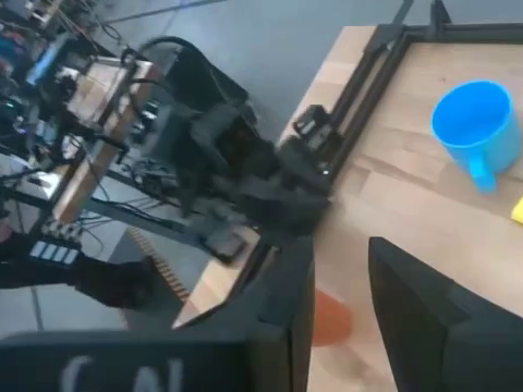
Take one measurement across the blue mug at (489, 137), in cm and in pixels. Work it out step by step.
Real size ≈ 11.4 cm
Endpoints: (453, 89), (510, 164)
Size in the image = √((510 − 453)² + (164 − 89)²) = 94 px
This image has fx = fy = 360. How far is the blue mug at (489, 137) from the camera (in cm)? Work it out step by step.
Distance = focal length × real size ÷ size in the image = 360 × 11.4 ÷ 94 = 43.7 cm
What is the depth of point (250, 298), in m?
0.07
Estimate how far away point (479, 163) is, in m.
0.39
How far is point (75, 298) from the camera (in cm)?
306.6
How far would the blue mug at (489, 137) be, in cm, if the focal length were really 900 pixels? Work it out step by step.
Distance = focal length × real size ÷ size in the image = 900 × 11.4 ÷ 94 = 109.1 cm
